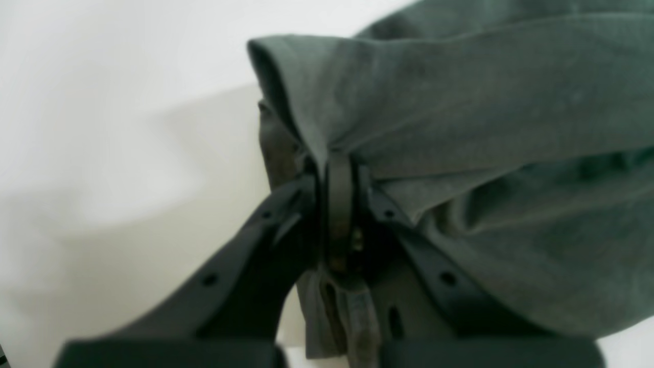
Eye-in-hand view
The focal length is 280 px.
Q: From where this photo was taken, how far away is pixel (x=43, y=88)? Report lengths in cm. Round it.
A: Close to 17cm.
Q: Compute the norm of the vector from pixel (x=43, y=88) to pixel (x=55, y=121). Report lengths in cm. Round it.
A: Around 2cm.
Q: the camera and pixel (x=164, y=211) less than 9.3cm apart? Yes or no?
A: No.
